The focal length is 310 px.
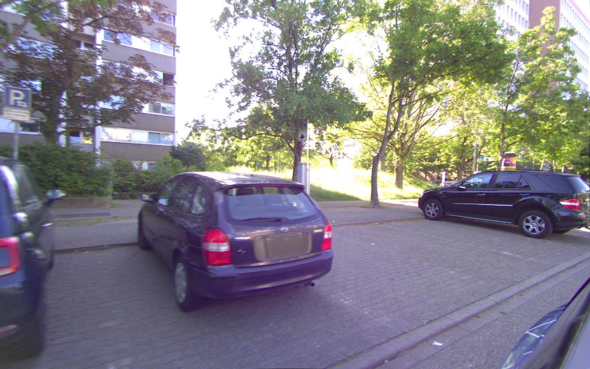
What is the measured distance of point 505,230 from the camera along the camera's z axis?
8564 millimetres

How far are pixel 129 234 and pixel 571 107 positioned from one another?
20103mm

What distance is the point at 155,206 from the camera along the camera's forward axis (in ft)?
14.7

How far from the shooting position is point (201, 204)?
3266mm

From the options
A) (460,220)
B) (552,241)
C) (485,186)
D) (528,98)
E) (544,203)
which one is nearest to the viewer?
(552,241)

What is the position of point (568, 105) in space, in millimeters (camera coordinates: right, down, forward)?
(14074, -3689, 15477)

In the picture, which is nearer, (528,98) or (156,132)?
(528,98)

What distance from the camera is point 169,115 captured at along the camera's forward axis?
31009 mm

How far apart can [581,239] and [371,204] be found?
6497 millimetres

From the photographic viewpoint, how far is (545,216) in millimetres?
7880

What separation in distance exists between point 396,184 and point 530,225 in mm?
13846

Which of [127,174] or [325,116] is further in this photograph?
[127,174]

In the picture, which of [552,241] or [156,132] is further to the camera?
[156,132]

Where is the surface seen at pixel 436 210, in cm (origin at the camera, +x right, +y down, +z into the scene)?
(498, 98, 1044)

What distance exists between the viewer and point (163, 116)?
3064 centimetres

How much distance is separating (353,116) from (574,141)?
1012 inches

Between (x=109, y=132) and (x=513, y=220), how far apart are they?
30999 mm

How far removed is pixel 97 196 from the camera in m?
9.96

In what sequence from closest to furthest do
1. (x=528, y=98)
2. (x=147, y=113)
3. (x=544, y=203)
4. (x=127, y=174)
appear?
(x=544, y=203) < (x=127, y=174) < (x=528, y=98) < (x=147, y=113)

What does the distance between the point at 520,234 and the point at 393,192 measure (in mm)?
11505

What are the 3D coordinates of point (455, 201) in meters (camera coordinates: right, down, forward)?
(5.28, 0.64, 9.79)

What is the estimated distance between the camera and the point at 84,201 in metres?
9.71

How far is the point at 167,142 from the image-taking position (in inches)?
1228
